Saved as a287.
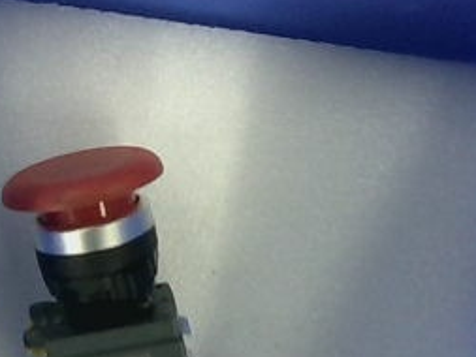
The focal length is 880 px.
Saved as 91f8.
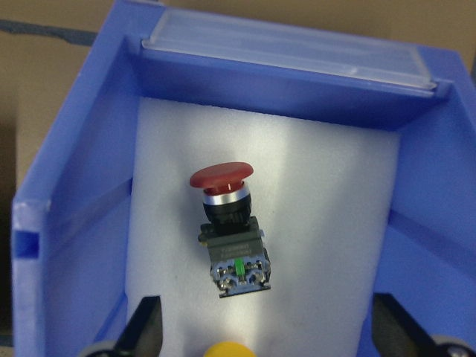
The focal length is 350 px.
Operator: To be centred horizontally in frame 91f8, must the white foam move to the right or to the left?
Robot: left
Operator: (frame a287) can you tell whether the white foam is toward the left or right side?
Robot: right
